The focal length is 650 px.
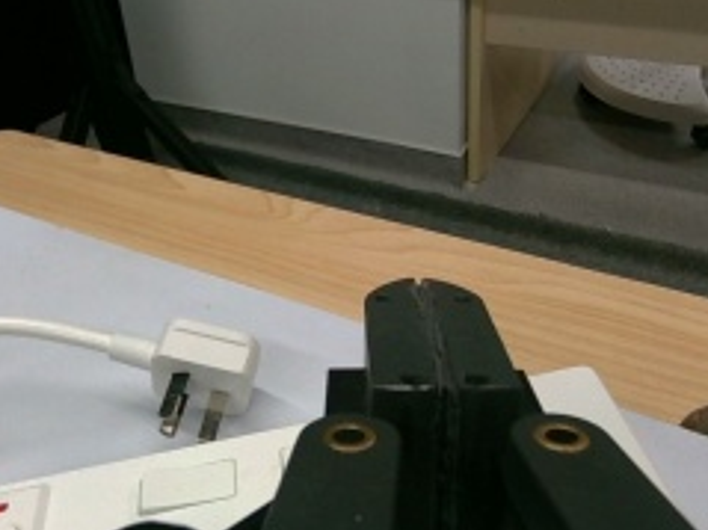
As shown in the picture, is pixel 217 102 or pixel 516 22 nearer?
pixel 516 22

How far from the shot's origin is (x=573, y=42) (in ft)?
3.99

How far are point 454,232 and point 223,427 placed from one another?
1.16 m

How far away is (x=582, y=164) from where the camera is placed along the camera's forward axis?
1.51m

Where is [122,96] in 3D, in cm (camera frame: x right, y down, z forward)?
(-48.1, -35.1, 136.3)

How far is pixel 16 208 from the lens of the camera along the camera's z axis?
42.5cm

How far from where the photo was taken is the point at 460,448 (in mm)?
74

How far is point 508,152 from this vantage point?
62.46 inches

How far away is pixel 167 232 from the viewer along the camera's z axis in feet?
1.26

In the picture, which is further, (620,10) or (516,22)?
(516,22)

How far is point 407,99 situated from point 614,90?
1.758ft

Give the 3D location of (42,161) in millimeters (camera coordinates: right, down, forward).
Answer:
(-225, -75, 472)

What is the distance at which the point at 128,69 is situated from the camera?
1.37 metres

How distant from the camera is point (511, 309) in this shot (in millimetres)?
306

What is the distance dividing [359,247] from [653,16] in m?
1.02

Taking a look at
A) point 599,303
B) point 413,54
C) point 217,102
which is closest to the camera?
point 599,303

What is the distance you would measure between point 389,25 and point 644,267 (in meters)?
0.71

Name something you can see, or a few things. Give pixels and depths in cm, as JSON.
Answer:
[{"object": "plug", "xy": [202, 368], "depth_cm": 22.2}, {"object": "wooden strip", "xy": [626, 339], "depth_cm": 28.4}, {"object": "white power strip", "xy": [63, 528], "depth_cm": 18.7}]
